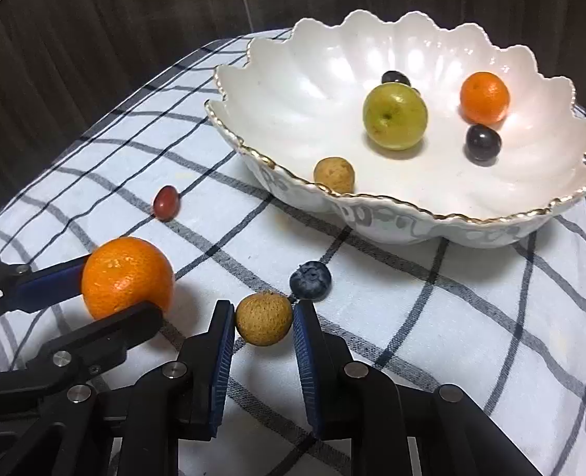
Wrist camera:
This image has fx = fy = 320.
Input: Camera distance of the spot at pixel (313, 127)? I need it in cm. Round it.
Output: 25cm
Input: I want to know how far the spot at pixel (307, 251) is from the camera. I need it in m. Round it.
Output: 0.19m
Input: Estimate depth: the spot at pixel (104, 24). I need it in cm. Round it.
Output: 40cm
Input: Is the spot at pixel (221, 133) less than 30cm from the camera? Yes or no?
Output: yes
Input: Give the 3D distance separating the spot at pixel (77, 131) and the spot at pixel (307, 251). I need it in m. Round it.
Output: 0.66m
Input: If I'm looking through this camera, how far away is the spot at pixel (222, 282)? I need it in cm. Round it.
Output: 18cm
